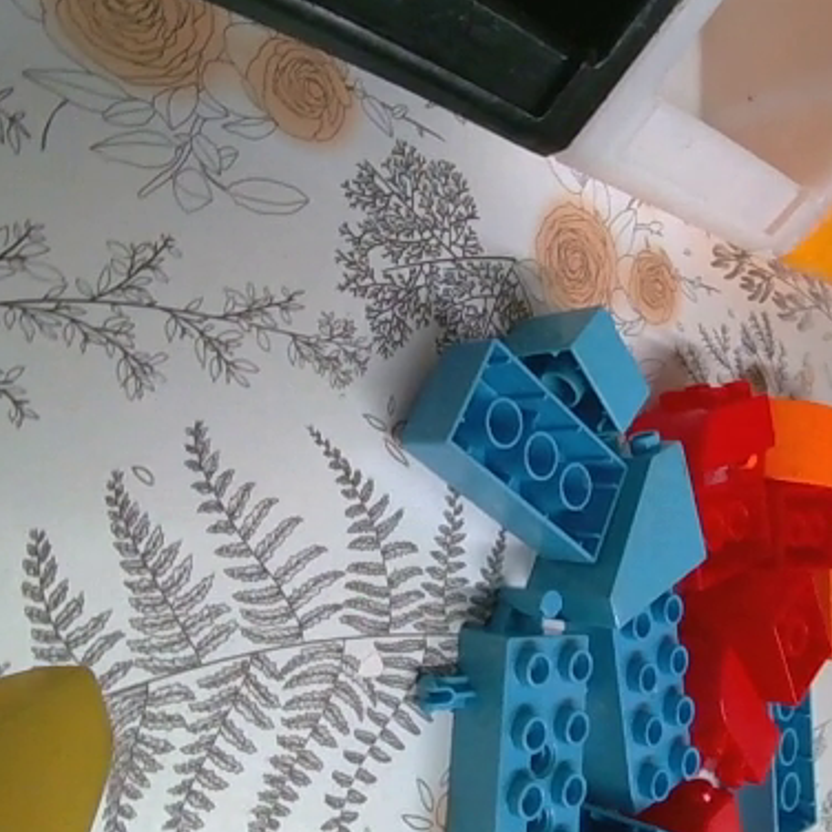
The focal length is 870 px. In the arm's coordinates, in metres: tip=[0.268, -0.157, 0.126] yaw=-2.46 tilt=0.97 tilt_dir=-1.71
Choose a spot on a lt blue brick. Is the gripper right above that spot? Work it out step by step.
Lt blue brick: pixel (527, 432)
Going straight down, the gripper lands at: (119, 618)
Offset right in the picture ≈ 0.097 m
Offset up in the picture ≈ 0.041 m
Picture right, in the arm's axes = (cos(yaw), sin(yaw)) = (cos(-2.46), sin(-2.46)) = (-0.777, -0.630)
Picture up, in the arm's axes = (-sin(yaw), cos(yaw)) = (0.630, -0.777)
Move = offset right × picture right + offset up × picture up = 0.097 × (-0.777, -0.630) + 0.041 × (0.630, -0.777) = (-0.050, -0.093) m
Target = tip + move = (0.268, -0.157) + (-0.050, -0.093) = (0.218, -0.250) m
Distance to move = √((-0.050)² + (-0.093)²) = 0.106 m
Lined up (within 0.02 m)? 0.106 ≥ 0.02, so no
